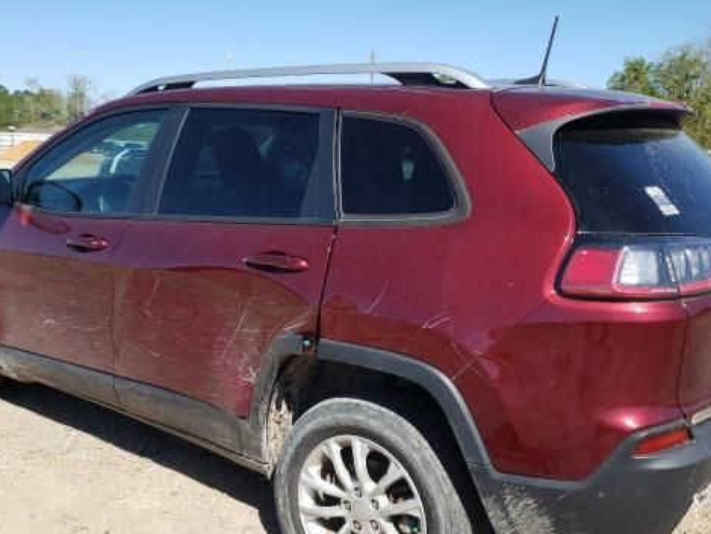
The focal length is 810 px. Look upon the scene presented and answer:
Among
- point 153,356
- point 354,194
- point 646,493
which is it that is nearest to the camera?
point 646,493

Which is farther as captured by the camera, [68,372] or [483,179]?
[68,372]

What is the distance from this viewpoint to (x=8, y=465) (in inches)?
152

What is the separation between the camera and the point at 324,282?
274 cm

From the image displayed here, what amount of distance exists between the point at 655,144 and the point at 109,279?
224 cm

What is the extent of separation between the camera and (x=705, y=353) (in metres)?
2.35

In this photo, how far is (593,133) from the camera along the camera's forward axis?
2.61m

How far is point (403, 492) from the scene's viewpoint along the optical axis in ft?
8.85

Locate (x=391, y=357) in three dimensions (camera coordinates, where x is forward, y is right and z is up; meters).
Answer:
(2.56, 0.11, -0.29)

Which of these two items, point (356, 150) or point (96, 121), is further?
point (96, 121)

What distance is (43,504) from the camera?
3479 millimetres

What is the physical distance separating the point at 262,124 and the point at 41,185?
1.45 m

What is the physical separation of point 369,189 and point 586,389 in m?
1.01

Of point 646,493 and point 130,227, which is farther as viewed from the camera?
point 130,227

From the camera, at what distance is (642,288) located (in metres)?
2.22

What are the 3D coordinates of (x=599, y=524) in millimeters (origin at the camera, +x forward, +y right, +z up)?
(2323, 705, -742)

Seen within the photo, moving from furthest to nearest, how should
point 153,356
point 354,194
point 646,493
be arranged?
point 153,356 > point 354,194 > point 646,493

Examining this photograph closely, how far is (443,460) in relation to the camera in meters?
2.55

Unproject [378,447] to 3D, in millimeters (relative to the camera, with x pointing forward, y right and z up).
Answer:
(2657, 77, -593)

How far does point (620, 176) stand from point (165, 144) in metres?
1.91

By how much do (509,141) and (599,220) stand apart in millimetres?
382

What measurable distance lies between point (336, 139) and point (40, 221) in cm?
173

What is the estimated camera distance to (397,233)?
264 cm
